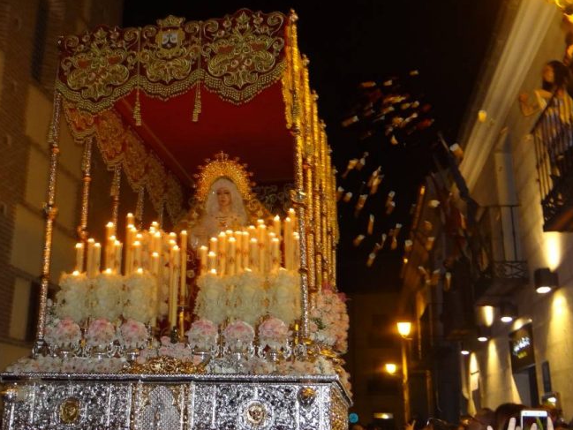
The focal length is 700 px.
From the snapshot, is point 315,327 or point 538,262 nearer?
point 315,327

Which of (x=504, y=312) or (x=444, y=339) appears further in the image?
(x=444, y=339)

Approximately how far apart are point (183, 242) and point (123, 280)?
994 mm

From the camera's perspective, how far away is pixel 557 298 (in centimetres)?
1106

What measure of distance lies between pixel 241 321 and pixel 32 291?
705 centimetres

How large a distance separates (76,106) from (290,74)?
2.16 m

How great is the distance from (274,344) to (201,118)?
12.1 feet

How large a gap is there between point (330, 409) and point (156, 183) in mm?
4758

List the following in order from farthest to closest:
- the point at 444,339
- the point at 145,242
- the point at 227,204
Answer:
1. the point at 444,339
2. the point at 227,204
3. the point at 145,242

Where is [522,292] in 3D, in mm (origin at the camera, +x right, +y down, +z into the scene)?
(4393, 1457, 13385)

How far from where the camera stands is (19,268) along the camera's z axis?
11.0 meters

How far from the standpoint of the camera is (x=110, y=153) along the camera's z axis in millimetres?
7936

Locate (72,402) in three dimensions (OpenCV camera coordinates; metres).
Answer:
(-1.75, 1.53, 5.57)

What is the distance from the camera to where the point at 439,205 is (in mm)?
21708

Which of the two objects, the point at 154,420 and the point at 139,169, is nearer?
the point at 154,420

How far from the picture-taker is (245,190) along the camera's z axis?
28.4 ft

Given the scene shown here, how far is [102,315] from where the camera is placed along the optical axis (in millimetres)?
6124

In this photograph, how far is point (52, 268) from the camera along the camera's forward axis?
11992 mm

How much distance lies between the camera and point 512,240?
1343 cm

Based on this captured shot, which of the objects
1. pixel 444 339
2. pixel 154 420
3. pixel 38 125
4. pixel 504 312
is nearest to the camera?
pixel 154 420

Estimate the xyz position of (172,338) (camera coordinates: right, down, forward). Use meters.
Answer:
(-1.07, 1.16, 6.45)

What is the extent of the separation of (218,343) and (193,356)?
229 mm

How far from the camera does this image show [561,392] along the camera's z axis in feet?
35.3
